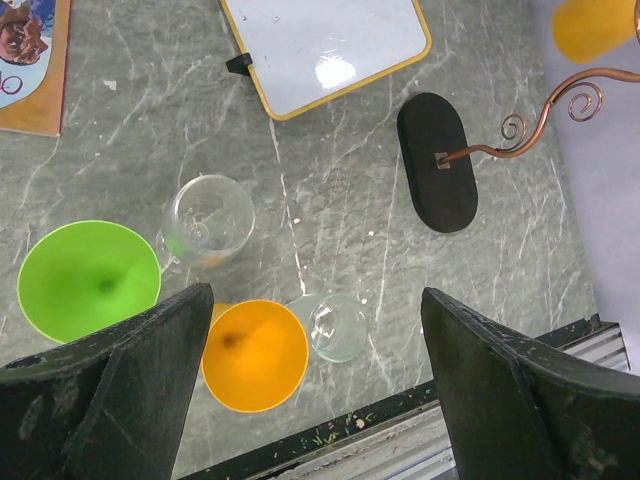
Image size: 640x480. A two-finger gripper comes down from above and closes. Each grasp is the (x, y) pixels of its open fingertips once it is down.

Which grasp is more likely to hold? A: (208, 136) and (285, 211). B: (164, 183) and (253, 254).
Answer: B

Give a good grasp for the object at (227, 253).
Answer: [[168, 185], [246, 257]]

